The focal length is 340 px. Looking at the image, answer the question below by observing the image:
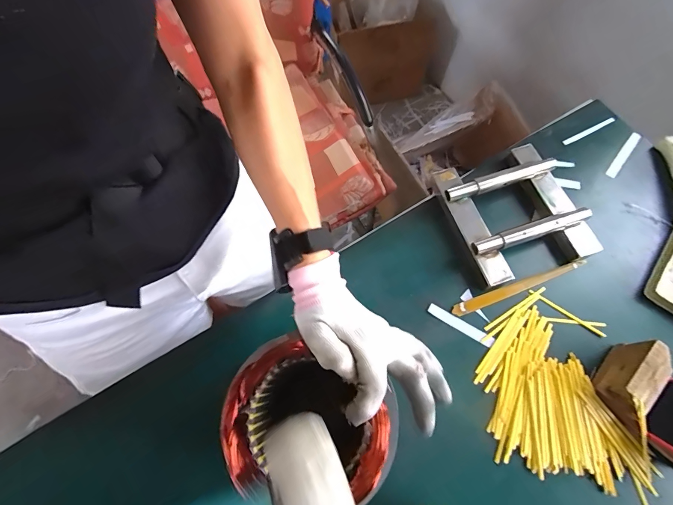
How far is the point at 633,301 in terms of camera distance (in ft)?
1.569

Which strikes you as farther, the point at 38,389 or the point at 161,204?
the point at 38,389

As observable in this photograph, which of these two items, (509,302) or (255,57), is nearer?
(255,57)

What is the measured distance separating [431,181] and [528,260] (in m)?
0.759

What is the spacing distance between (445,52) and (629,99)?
26.61 inches

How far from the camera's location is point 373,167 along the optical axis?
0.817m

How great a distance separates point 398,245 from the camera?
510 mm

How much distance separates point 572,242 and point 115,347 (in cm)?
65.2

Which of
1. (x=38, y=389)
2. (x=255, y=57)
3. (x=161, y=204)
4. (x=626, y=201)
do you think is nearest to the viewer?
(x=255, y=57)

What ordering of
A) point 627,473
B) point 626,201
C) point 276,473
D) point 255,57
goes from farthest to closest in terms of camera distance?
1. point 626,201
2. point 627,473
3. point 255,57
4. point 276,473

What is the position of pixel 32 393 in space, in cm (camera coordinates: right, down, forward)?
(-98.6, 45.8, 109.2)

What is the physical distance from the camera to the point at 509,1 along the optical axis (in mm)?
1186

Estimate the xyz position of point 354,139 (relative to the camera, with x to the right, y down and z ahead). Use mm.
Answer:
(44, -281, 837)

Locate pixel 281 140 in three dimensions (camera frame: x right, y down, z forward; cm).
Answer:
(-5.1, -10.4, 31.1)

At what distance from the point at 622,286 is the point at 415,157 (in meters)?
0.855

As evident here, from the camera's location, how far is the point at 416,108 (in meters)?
1.508

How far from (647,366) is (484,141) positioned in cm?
85.6

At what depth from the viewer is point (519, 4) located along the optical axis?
1.161 meters

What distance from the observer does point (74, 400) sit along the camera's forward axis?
3.626ft

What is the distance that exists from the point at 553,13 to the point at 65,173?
4.730ft

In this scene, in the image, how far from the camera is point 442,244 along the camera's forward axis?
0.513m

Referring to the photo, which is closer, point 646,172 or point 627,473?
point 627,473

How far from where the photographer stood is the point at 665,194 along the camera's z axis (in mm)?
540
